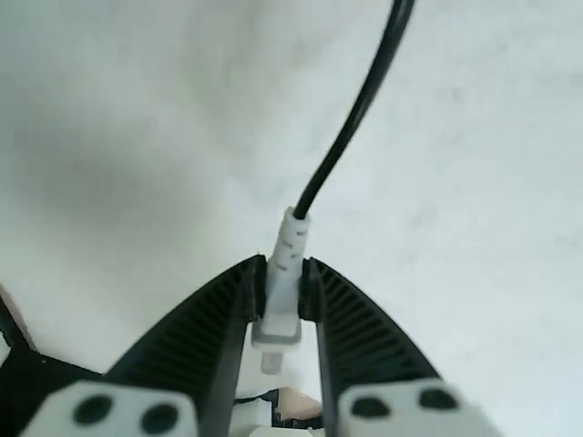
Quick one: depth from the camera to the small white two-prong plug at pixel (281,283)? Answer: 12.7 centimeters
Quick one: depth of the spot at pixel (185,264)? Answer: 19.5 centimeters
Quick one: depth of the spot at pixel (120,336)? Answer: 23.0 centimeters
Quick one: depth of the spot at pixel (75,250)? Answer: 19.3 centimeters
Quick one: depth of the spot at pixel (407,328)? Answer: 21.6 centimeters
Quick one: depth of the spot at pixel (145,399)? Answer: 7.4 centimeters
